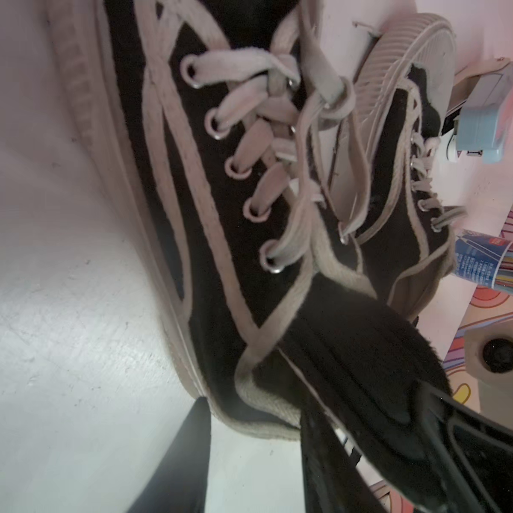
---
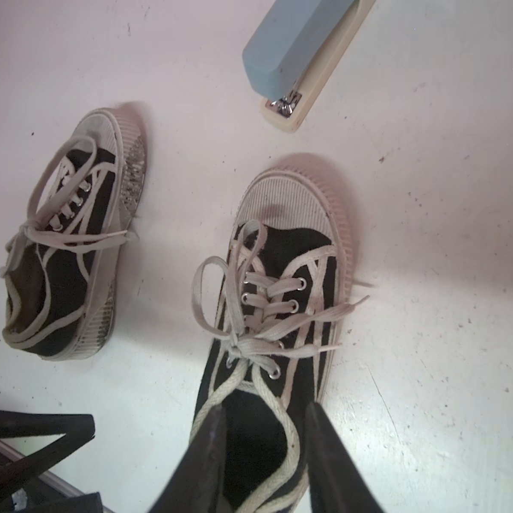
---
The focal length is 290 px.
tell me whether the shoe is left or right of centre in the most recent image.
left
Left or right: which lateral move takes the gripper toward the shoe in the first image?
right
